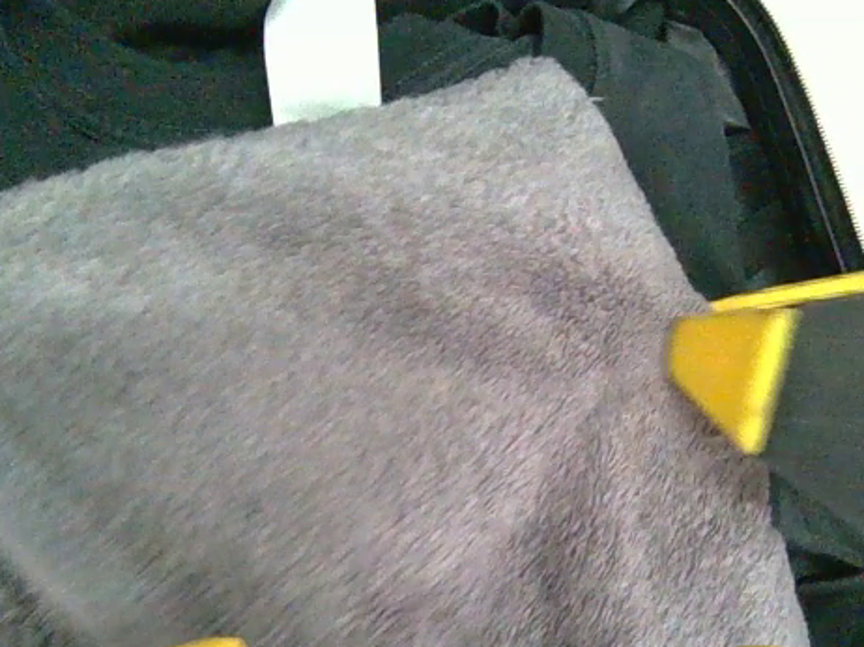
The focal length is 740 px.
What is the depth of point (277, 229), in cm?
16.4
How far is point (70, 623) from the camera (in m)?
0.139
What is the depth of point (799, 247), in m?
0.290
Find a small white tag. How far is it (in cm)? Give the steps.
Pixel: (318, 23)
Opposite edges: (264, 55), (376, 45)
Size in the image = √((376 - 264)² + (55 - 45)²) = 112 px
Real size ≈ 3.1 cm
Distance = focal length · real size / size in the image = 740 · 3.1 / 112 = 20.5 cm
